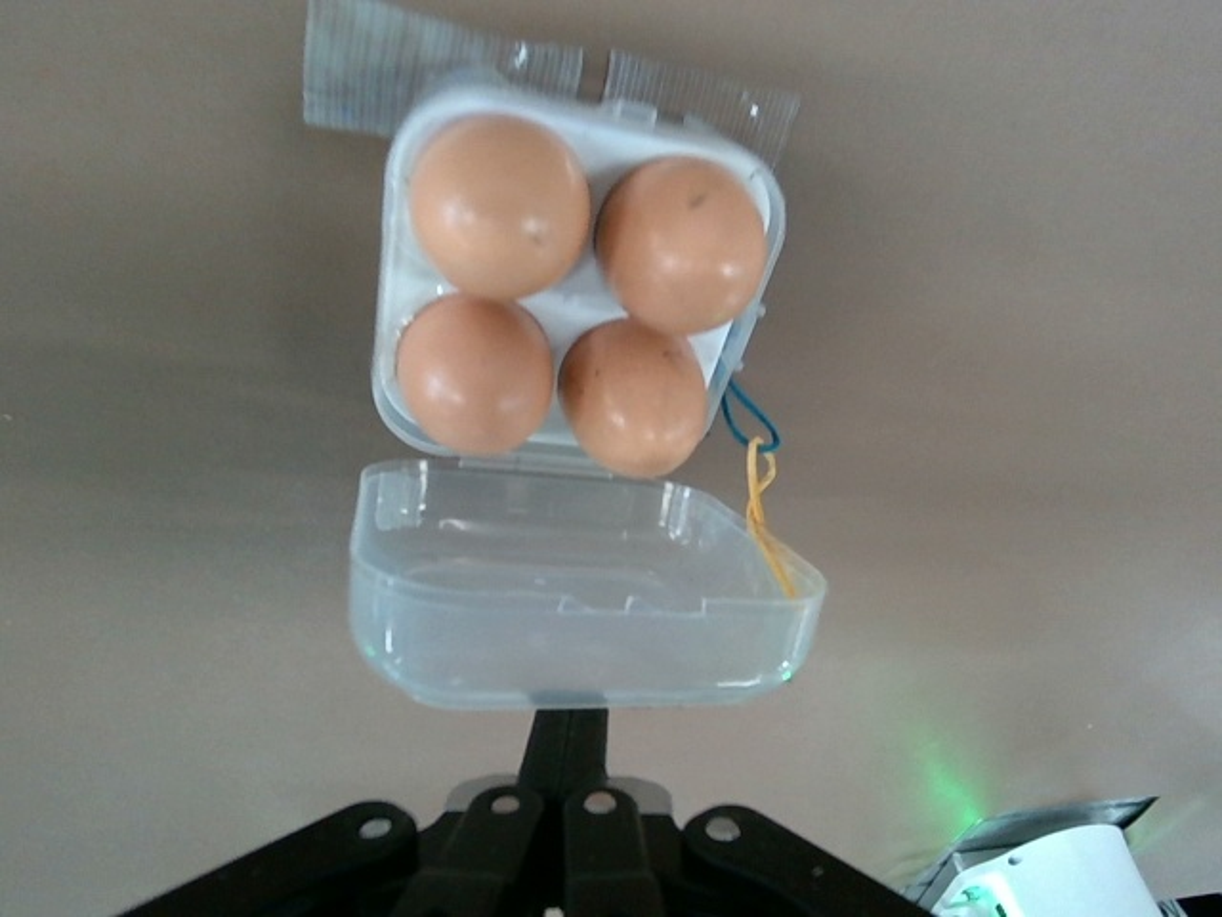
Q1. I need the width of the orange-brown egg. Reply in plain English.
A1. The real-world width of the orange-brown egg is close to 4.1 centimetres.

Q2. So how far is the box at pixel (548, 314) from the orange-brown egg at pixel (499, 205)? Reply in plain English.
A2. Going straight from the box to the orange-brown egg covers 4.4 centimetres.

Q3. Say the depth of the box. Reply in plain English.
A3. Seen from the camera, the box lies at a depth of 20.1 centimetres.

